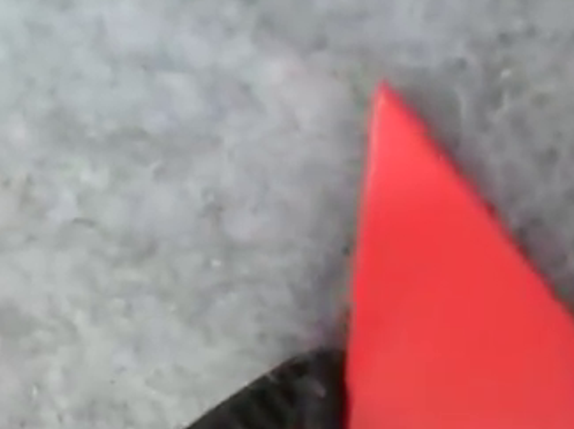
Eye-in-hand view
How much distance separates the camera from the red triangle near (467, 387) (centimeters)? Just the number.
10.9
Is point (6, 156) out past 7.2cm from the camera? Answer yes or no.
Yes.
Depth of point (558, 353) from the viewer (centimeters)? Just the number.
10.4
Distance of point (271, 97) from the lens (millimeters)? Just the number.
104
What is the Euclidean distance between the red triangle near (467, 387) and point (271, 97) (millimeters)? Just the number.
48
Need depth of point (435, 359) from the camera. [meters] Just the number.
0.108
